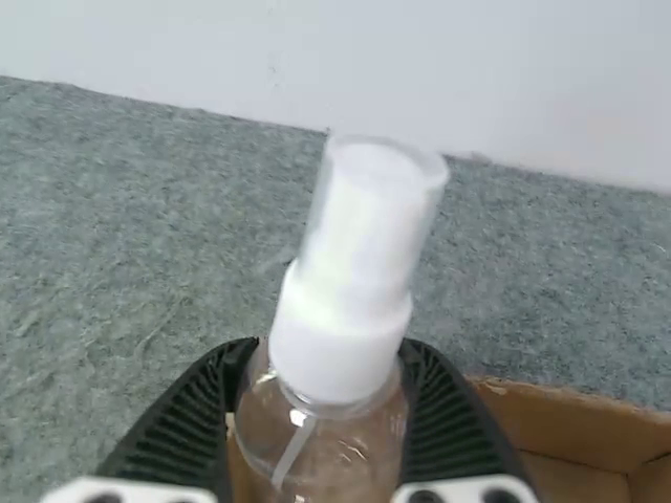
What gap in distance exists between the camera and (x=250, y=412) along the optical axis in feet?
0.351

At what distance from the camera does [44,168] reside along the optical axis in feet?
1.381

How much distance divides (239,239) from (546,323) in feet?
0.806

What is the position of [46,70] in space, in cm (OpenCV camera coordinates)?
(-28.7, -17.9, 48.1)

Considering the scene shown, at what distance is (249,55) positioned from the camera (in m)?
0.434

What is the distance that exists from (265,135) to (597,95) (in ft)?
0.952

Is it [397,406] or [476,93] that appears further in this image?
[476,93]

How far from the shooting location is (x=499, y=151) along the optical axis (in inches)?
18.42

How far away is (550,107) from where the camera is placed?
1.392 feet

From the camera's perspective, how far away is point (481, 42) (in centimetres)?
39.0

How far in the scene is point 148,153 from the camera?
43.7 cm

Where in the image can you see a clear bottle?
[314, 446]

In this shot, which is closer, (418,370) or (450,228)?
(418,370)

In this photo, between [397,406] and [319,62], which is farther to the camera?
[319,62]

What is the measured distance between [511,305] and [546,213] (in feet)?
0.343

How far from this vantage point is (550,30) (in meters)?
0.374

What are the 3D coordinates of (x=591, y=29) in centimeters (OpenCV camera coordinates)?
(20.0, -16.9, 36.8)

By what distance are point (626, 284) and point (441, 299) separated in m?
0.151
